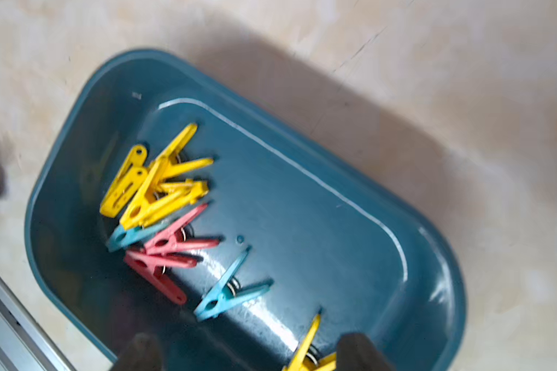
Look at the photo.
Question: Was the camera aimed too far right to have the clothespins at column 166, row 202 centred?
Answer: Yes.

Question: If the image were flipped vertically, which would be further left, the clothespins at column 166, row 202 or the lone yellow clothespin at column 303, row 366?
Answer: The clothespins.

